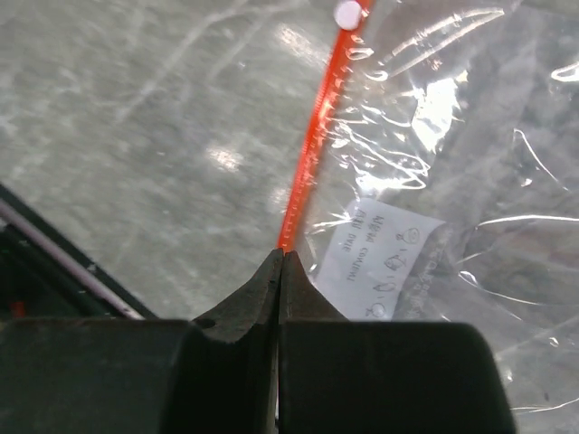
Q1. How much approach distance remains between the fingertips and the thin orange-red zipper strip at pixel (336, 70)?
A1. 0.131 m

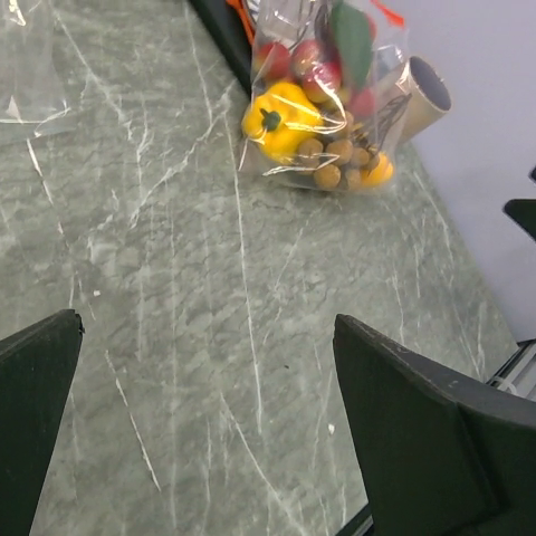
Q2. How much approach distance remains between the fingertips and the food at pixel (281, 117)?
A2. 0.314 m

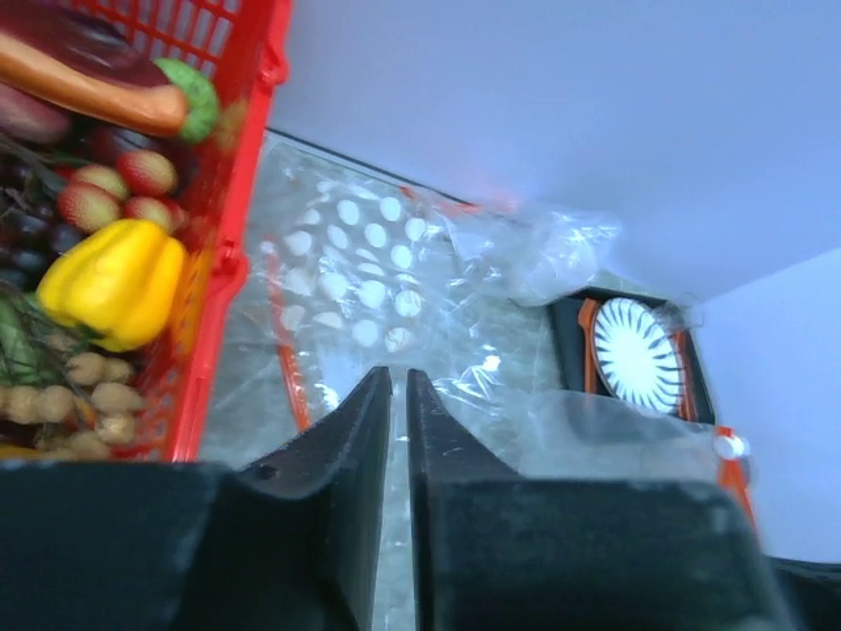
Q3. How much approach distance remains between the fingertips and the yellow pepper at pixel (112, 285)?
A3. 0.140 m

